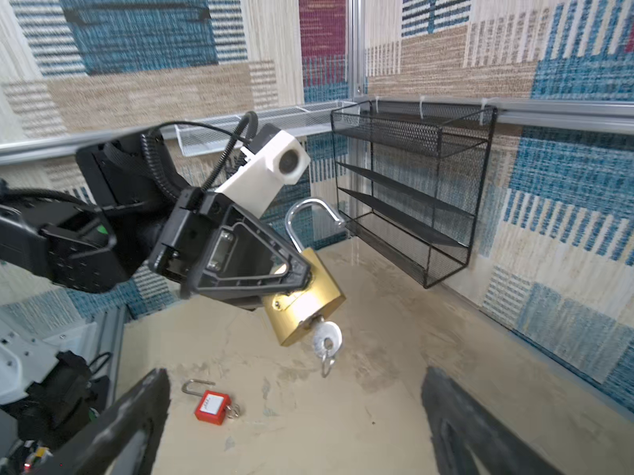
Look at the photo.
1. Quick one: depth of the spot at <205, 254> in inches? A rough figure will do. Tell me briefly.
I'd say 7 in.
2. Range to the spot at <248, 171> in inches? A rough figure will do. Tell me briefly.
9 in, roughly.
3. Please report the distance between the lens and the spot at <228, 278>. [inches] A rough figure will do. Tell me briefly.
The camera is 7 in from the spot at <228, 278>.
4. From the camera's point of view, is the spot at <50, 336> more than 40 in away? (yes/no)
no
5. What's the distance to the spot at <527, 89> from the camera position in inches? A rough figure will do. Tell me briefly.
18 in from the camera.
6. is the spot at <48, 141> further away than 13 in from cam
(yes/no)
yes
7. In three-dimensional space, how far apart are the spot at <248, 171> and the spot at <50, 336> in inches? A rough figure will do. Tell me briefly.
My estimate is 30 in.
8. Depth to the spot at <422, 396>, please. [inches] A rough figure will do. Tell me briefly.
Its depth is about 4 in.
